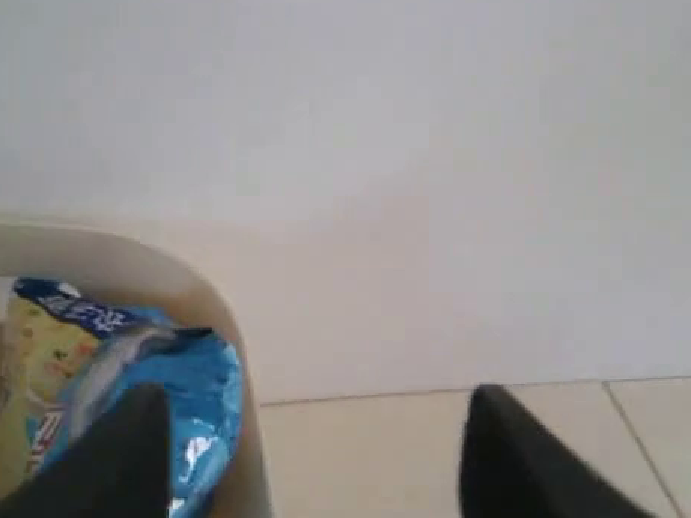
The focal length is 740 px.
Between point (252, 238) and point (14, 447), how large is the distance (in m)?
0.120

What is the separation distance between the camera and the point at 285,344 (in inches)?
14.85

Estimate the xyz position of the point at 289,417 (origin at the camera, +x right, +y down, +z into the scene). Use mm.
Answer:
(-31, 89, 418)

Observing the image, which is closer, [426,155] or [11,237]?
[11,237]

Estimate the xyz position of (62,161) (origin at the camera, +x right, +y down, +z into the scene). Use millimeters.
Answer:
(-98, -34, 254)

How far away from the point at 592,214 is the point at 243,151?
0.599 ft

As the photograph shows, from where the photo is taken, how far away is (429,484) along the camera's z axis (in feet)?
1.369

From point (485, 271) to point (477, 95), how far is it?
0.389 ft

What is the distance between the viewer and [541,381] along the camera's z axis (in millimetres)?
495

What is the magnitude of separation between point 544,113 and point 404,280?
4.22 inches

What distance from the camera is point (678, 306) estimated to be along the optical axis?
0.462 meters

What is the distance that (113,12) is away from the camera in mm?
217

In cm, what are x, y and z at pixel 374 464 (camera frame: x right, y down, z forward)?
(1.6, 11.3, 41.4)

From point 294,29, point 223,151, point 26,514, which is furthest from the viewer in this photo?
point 223,151

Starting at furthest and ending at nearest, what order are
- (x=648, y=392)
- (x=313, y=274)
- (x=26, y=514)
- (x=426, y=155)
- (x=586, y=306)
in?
1. (x=648, y=392)
2. (x=586, y=306)
3. (x=313, y=274)
4. (x=426, y=155)
5. (x=26, y=514)

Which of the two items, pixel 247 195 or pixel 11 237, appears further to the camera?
pixel 247 195

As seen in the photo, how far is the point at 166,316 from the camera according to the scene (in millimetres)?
271

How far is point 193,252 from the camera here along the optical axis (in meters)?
0.307

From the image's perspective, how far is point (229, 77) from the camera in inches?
9.66

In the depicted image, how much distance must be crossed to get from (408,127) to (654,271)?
0.210 m

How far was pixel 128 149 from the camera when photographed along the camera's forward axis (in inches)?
10.12

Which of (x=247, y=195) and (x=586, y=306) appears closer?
(x=247, y=195)

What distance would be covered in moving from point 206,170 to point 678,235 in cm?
26.0
